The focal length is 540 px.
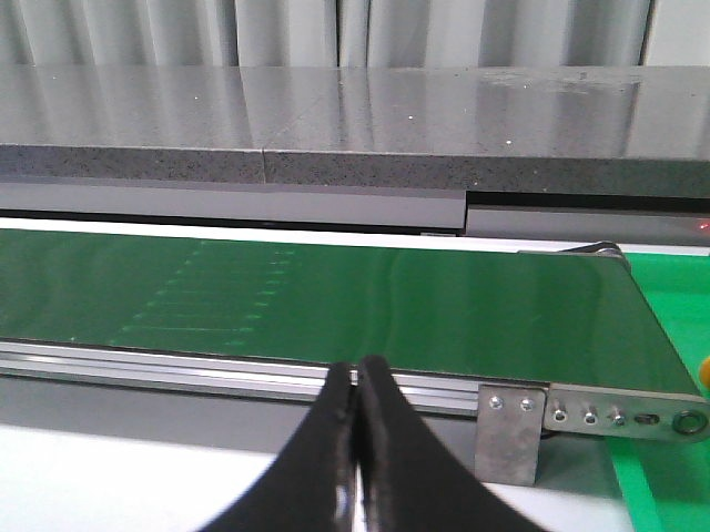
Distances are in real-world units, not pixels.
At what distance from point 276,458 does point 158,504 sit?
0.270 m

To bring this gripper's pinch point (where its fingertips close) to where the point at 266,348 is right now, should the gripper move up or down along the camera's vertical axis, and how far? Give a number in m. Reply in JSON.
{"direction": "down", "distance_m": 0.023}

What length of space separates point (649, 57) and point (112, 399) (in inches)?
41.91

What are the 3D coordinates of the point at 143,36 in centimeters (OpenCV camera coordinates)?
(-44.8, -46.8, 118.6)

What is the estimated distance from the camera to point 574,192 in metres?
0.546

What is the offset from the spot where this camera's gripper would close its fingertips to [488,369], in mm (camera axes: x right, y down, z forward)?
(70, 30, 175)

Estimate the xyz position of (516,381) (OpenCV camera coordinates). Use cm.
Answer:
(8.5, 6.7, 28.4)

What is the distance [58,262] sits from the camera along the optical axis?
0.418 metres

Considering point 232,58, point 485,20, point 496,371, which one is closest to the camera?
point 496,371

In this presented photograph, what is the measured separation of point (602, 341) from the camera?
1.020 feet

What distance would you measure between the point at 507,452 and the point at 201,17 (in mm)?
1106

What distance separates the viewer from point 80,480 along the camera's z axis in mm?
321

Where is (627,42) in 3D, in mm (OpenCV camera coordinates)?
(513, -392, 1026)

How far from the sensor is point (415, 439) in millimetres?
81

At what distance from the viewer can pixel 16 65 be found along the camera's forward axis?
1187 mm

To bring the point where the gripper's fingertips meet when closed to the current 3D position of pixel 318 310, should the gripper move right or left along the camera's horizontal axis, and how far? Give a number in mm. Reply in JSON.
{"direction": "left", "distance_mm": 24}

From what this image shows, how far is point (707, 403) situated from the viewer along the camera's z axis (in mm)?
265

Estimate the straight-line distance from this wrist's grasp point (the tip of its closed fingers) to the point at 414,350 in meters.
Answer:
0.195

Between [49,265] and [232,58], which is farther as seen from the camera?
[232,58]

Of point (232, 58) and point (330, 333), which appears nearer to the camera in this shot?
point (330, 333)

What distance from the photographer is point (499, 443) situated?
11.74 inches

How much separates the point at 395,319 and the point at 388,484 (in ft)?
0.877

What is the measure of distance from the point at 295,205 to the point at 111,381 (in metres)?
0.325

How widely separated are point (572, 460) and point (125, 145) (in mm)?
539

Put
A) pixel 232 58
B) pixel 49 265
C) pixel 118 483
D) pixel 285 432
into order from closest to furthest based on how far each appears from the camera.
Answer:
pixel 118 483, pixel 285 432, pixel 49 265, pixel 232 58

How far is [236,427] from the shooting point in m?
0.356

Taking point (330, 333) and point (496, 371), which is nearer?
point (496, 371)
